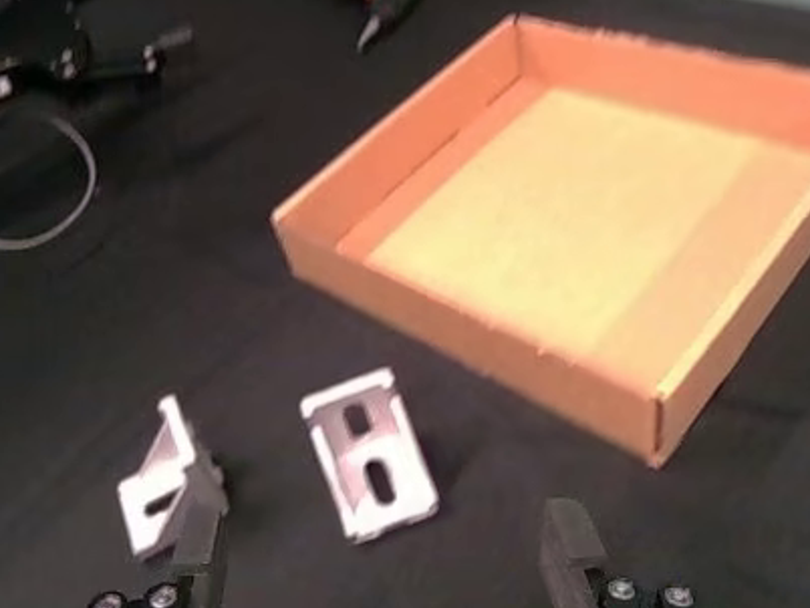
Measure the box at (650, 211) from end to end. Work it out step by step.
Real size ≈ 20.4 cm
Opposite edges: (422, 90), (788, 285)
Apparent size = sqrt((788 - 422)^2 + (285 - 90)^2) = 415 px
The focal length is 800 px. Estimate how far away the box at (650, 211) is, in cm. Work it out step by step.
Distance from the camera = focal length * real size / apparent size = 800 * 20.4 / 415 = 39.3 cm
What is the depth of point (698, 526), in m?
0.267
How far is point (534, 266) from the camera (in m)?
0.370
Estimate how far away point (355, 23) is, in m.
0.599
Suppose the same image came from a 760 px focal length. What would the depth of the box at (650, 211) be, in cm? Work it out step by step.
Distance from the camera = focal length * real size / apparent size = 760 * 20.4 / 415 = 37.4 cm
